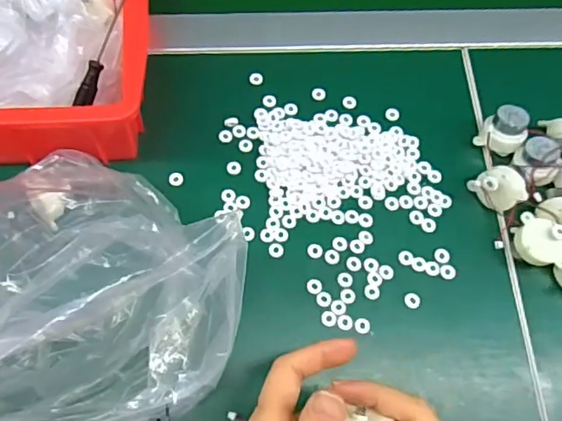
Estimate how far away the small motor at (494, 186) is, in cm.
39.7
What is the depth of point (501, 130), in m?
0.397
